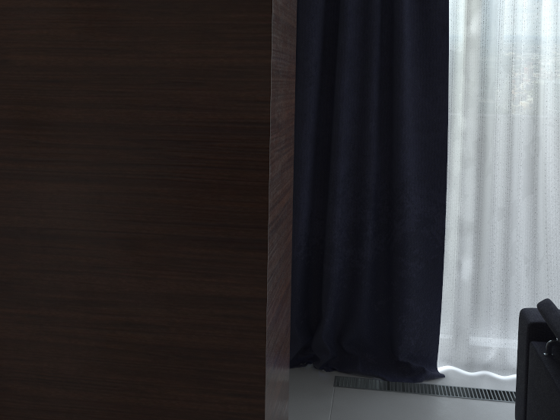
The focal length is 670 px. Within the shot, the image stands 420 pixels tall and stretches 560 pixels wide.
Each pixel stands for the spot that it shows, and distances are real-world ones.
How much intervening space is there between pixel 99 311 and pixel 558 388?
1449 millimetres

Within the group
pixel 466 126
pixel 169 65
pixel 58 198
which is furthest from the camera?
pixel 466 126

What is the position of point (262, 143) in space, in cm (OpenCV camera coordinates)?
(-4, -16, 157)

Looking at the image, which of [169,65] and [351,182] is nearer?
[169,65]

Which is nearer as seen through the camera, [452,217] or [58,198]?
[58,198]

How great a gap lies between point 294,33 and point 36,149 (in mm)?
792

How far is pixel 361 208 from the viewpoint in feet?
10.5

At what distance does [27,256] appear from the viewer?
172cm

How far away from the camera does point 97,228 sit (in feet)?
5.49

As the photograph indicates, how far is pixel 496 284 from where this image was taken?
3.28 meters

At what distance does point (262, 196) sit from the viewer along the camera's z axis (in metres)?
1.60

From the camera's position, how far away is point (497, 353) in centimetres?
332

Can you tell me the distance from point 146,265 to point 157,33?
0.56 metres

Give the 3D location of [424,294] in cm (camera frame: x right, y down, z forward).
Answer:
(68, 39, 327)

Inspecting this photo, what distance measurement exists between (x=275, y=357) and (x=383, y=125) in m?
1.64

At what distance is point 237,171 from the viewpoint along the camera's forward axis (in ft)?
5.24

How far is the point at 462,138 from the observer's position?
3196 millimetres

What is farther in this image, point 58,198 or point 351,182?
point 351,182

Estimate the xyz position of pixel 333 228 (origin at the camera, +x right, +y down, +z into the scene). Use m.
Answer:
(0.25, 0.08, 3.20)

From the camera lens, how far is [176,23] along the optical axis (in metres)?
1.55

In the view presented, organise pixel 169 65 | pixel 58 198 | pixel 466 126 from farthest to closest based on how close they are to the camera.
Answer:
pixel 466 126, pixel 58 198, pixel 169 65

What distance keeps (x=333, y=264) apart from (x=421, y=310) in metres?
0.47

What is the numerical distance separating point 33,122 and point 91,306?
1.58 ft
